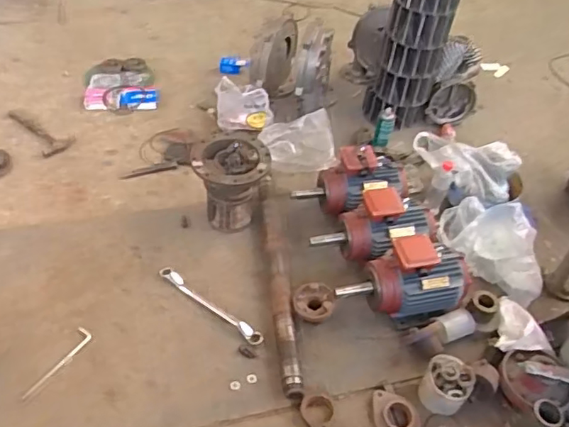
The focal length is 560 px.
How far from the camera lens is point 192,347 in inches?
58.88

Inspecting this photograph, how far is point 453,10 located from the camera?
2010 mm

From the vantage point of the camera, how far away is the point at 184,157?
2.012 metres

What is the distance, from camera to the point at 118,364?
4.694ft

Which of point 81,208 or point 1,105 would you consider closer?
point 81,208

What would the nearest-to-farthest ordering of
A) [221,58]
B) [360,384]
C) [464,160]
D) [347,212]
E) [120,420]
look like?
[120,420]
[360,384]
[347,212]
[464,160]
[221,58]

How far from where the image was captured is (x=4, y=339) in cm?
143.7

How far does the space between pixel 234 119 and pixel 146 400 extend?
1098 millimetres

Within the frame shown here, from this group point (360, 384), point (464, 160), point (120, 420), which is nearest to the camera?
point (120, 420)

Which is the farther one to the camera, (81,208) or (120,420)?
(81,208)

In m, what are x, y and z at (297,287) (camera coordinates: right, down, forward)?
(0.038, 0.212, 1.597)

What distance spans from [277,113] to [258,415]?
1.269 meters

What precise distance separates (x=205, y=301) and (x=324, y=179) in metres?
0.552

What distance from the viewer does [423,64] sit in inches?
82.55

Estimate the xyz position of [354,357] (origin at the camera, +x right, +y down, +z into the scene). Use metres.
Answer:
(0.191, 0.395, 1.528)

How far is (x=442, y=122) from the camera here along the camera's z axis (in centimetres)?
236.0

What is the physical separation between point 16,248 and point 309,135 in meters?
1.071

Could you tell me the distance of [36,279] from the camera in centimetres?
157.4

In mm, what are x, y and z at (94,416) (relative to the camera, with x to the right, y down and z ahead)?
(-455, 483, 1332)

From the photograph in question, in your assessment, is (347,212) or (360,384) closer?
(360,384)

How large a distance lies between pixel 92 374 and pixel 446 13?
1653 mm

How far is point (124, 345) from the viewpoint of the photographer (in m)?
1.473

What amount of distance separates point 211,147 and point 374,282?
2.087 feet
